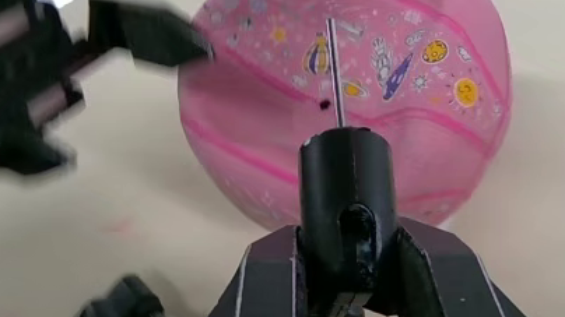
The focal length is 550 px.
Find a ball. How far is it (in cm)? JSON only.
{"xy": [421, 41], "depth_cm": 24.1}
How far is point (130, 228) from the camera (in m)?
0.381
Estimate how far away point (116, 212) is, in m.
0.396
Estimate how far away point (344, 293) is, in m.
0.089
